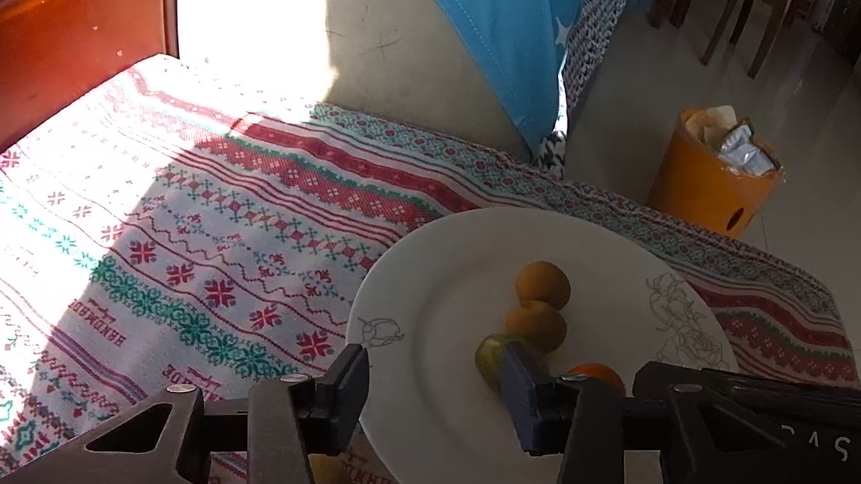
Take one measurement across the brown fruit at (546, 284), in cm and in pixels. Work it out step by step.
Real span ≈ 2.9 cm
Opposite edges: (515, 278), (570, 289)
Apparent span = sqrt((570 - 515)^2 + (289 - 278)^2) = 56 px
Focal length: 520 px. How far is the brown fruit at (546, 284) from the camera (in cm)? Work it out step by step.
Depth = focal length * real span / apparent span = 520 * 2.9 / 56 = 26.9 cm
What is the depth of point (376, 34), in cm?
34.5
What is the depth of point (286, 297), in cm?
24.8
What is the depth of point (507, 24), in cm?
30.7
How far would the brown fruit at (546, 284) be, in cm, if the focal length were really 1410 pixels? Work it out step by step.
Depth = focal length * real span / apparent span = 1410 * 2.9 / 56 = 73.0 cm
